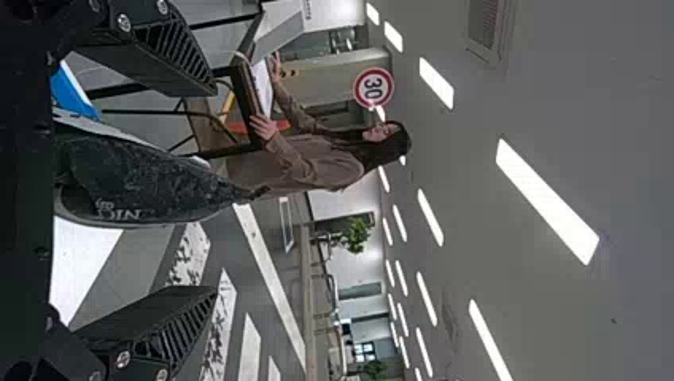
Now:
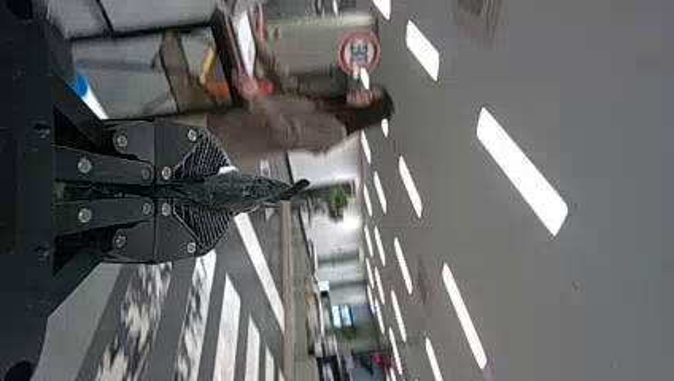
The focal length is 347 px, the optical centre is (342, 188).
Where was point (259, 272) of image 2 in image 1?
[279, 307]
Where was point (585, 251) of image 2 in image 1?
[623, 284]
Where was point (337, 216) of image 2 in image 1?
[357, 250]
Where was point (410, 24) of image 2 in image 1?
[423, 61]
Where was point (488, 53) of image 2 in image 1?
[502, 83]
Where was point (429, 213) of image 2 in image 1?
[452, 244]
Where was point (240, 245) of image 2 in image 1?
[260, 280]
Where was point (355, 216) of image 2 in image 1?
[375, 249]
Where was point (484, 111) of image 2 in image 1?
[502, 142]
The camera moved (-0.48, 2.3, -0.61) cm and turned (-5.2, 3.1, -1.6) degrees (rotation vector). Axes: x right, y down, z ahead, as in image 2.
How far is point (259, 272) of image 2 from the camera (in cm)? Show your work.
In image 1: (279, 307)
Lens distortion: small
Corrected for the turn = (279, 307) rotated by (5.2, -3.1, 1.6) degrees = (258, 272)
Shift in x = 258 - 259 = -1 px, too small to triangulate
Depth ≈ 523.3 cm
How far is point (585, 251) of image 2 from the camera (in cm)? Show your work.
In image 1: (623, 284)
Lens distortion: small
Corrected for the turn = (623, 284) rotated by (5.2, -3.1, 1.6) degrees = (586, 255)
Shift in y = 255 - 251 = 4 px, too small to triangulate
Depth ≈ 207.6 cm
